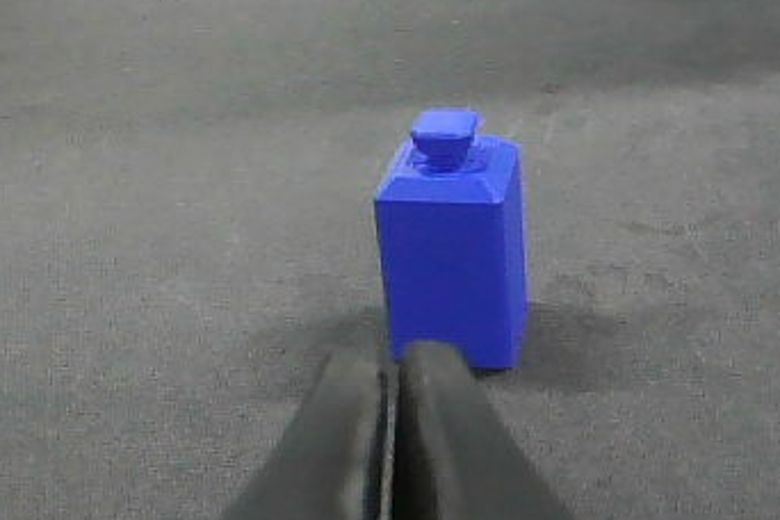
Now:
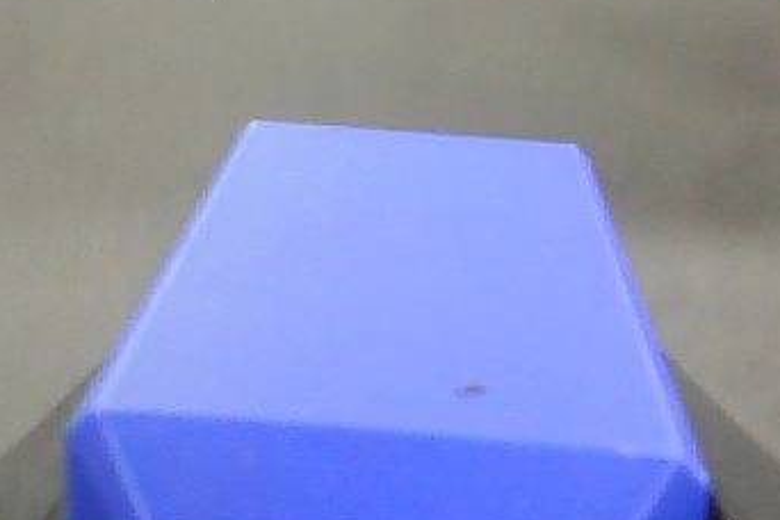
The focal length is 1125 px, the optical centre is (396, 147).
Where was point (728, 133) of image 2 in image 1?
[692, 22]
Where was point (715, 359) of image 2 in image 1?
[703, 158]
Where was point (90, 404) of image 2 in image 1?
moved
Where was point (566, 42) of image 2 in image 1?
out of view
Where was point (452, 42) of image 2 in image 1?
[411, 1]
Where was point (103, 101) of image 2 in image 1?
[65, 74]
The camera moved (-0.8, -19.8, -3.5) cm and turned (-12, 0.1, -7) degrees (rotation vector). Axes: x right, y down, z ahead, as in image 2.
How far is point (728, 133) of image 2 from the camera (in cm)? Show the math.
Match in image 1: (692, 22)
Lens distortion: small
With the camera's turn undone = (692, 22) rotated by (12, -0.1, 7) degrees = (731, -186)
Disparity in y = -186 - 133 = -319 px
Pixels from centre = -186 - 147 = -333 px
Depth = (focal length * move down - pixels from centre * move ahead) / disparity = (1125 * (-19.8) - (-333) * (-3.5)) / (-319) = (-22275 - 1165.5) / (-319) = -23440.5 / (-319) = 73.5 cm
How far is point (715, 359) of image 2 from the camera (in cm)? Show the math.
Match in image 1: (703, 158)
Lens distortion: small
With the camera's turn undone = (703, 158) rotated by (12, -0.1, 7) degrees = (717, -42)
Disparity in y = -42 - 359 = -401 px
Pixels from centre = -42 - 147 = -189 px
Depth = (focal length * move down - pixels from centre * move ahead) / disparity = (1125 * (-19.8) - (-189) * (-3.5)) / (-401) = (-22275 - 661.5) / (-401) = -22936.5 / (-401) = 57.2 cm
